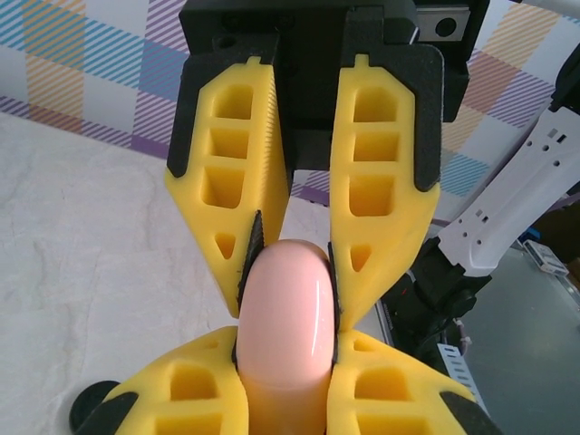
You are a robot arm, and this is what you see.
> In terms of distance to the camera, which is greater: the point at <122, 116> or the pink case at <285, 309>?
The point at <122, 116>.
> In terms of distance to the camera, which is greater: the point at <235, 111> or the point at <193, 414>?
The point at <235, 111>.
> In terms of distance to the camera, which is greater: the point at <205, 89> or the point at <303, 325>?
The point at <205, 89>.
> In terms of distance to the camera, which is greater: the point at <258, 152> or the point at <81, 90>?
The point at <81, 90>.
